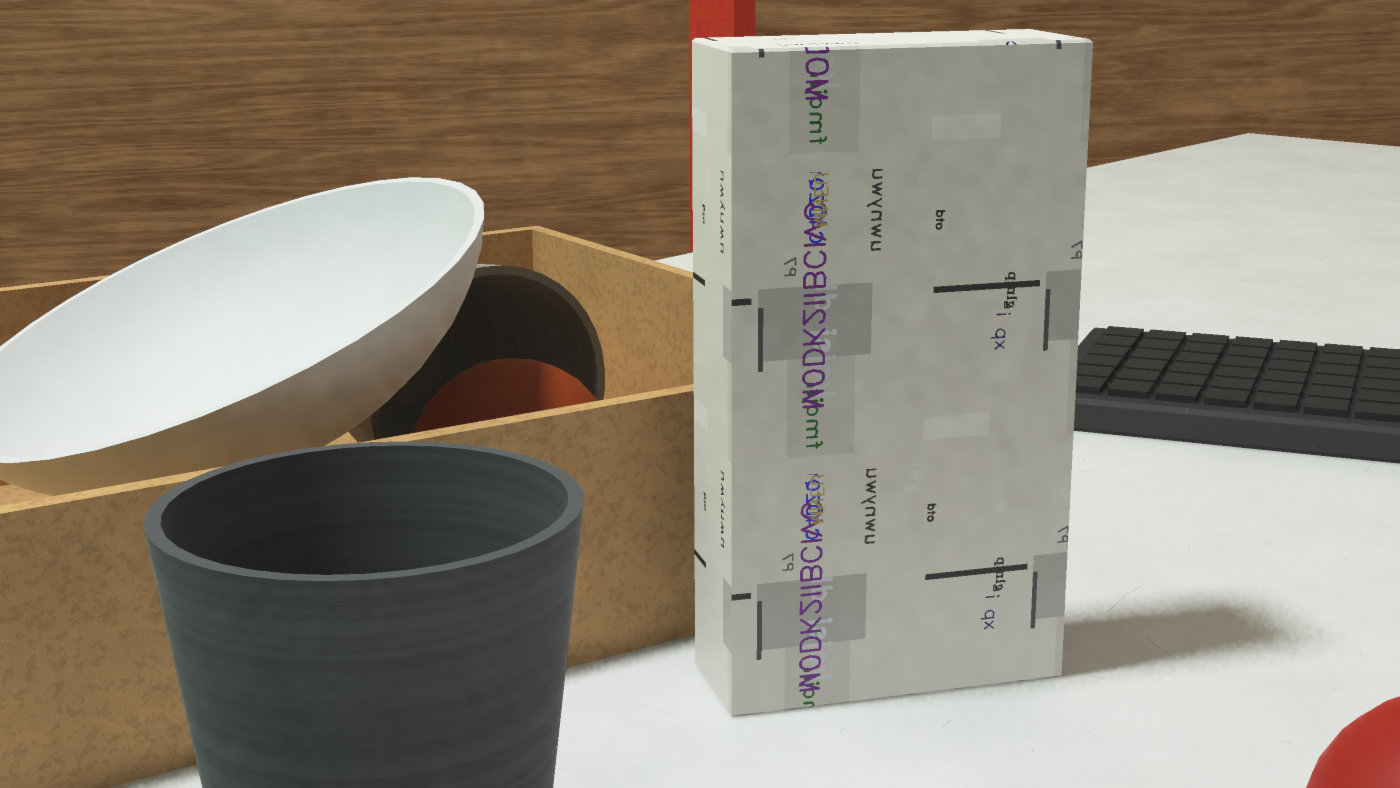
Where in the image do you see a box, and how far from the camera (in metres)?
[884, 359], 0.487 metres

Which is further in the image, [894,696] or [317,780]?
[894,696]

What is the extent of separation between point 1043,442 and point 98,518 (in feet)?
0.798

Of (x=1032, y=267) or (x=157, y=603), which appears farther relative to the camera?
(x=1032, y=267)

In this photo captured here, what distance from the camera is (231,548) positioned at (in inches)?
15.02

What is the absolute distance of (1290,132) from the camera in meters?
3.748

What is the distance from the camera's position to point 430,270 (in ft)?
1.998

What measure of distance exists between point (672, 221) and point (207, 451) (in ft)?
9.996

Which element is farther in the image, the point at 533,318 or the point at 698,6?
the point at 698,6

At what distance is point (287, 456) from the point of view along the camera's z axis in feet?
1.281

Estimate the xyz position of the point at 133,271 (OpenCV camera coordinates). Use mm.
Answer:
(-193, -42, 641)

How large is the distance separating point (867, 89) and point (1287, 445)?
1.101 feet

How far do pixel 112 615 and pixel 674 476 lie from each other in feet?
0.533

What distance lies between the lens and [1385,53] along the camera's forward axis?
3.746 meters

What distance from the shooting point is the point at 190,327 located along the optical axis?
0.639 metres

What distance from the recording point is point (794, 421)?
1.591ft

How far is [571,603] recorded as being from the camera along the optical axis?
0.362 meters

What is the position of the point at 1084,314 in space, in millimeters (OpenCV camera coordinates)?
(197, -41, 966)
